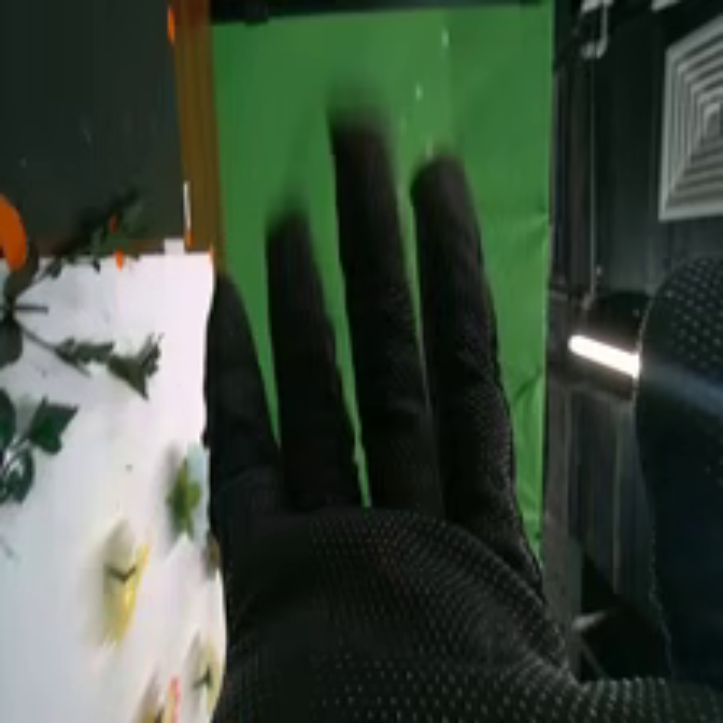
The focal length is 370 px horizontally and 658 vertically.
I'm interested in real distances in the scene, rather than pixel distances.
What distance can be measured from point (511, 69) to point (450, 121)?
0.813 ft

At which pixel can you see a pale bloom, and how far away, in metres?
(185, 492), 0.316 metres

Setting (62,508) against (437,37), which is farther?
(437,37)

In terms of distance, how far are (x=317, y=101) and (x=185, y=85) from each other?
102.3 cm

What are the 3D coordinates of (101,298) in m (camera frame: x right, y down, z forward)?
(-0.168, -0.022, 0.231)

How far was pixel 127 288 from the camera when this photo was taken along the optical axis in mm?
258

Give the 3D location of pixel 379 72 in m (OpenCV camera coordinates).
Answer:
(0.052, -0.595, 1.343)

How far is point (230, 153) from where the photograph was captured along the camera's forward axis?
51.73 inches

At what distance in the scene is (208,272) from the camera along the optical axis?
409mm

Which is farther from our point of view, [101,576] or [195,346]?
[195,346]

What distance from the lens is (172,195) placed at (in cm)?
33.2

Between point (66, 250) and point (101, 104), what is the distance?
0.227 ft

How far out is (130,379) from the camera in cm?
25.7

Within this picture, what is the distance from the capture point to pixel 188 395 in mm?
346

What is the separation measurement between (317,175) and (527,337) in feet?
2.742

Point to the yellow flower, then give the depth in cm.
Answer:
(121, 585), 23.8 cm

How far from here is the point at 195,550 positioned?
0.342 m

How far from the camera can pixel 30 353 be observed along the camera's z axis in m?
0.179
